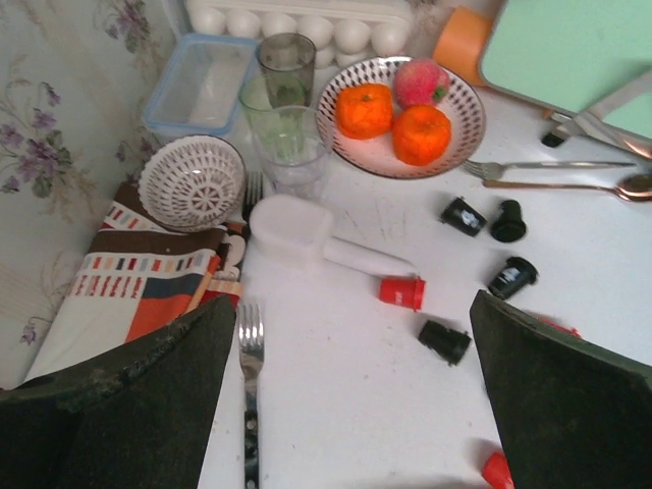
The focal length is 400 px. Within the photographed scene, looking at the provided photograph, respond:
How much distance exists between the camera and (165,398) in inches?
3.61

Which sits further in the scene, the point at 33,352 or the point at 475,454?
the point at 33,352

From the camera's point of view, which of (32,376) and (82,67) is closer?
(32,376)

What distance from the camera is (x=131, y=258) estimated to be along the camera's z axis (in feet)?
1.391

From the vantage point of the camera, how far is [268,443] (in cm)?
35.4

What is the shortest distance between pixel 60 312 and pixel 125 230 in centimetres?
10.5

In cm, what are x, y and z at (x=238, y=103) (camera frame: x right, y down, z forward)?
(-10.1, -16.4, 45.7)

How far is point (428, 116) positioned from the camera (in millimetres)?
459

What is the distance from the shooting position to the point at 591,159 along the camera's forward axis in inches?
19.66

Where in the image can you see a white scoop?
[295, 234]

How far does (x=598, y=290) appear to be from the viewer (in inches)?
16.47

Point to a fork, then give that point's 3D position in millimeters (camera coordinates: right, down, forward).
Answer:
(250,397), at (-71, 139, 366)

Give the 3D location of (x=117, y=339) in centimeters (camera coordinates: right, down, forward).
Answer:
(-19.9, 8.9, 37.7)

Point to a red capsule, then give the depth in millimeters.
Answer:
(401, 292), 390 millimeters

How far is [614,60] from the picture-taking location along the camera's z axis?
43.5 cm

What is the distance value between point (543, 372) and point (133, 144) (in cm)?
53.7

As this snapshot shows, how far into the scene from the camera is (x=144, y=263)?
0.419 m

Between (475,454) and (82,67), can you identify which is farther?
(82,67)

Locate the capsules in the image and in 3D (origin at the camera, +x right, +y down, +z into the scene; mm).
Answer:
(444,341), at (108, 88, 365)

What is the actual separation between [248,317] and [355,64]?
0.351 meters

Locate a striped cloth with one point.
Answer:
[132, 285]

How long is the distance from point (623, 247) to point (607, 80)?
188mm
